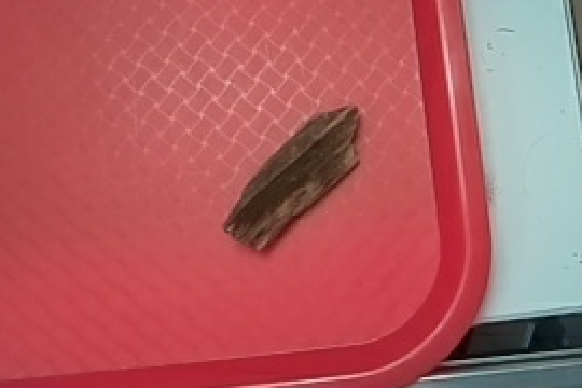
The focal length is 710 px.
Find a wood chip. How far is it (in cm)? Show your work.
Position in the image: (292, 175)
Endpoints: (232, 236), (361, 118)
Size in pixels = √((361 − 232)² + (236 − 118)²) = 175 px
Physical size ≈ 7.2 cm
Depth = focal length × physical size / size in pixels = 710 × 7.2 / 175 = 29.2 cm
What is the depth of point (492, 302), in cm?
28.9
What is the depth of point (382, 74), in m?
0.30
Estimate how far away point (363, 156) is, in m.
0.30
